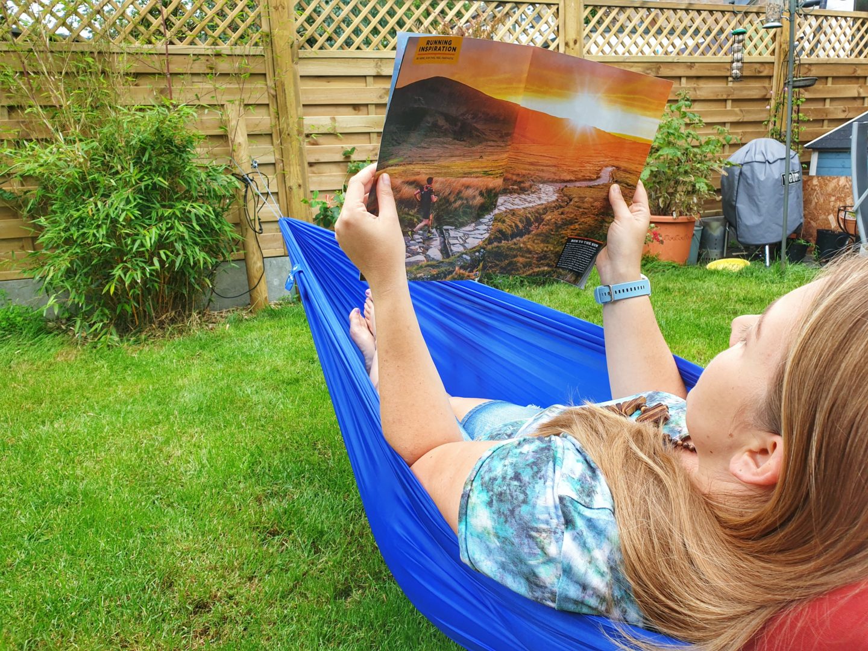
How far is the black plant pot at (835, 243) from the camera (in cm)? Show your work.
Edge pixels: (815, 244), (848, 244)
Physical size ≈ 22.2 cm
Size in pixels = 848 - 815 = 33 px
Focal length ≈ 650 px
Depth = focal length · physical size / size in pixels = 650 · 22.2 / 33 = 437.3 cm
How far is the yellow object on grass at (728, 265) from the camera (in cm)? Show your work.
Edge pixels: (706, 265), (749, 264)
Physical size ≈ 27.4 cm
Size in pixels = √((749 - 706)² + (265 - 264)²) = 43 px
Depth = focal length · physical size / size in pixels = 650 · 27.4 / 43 = 414.2 cm
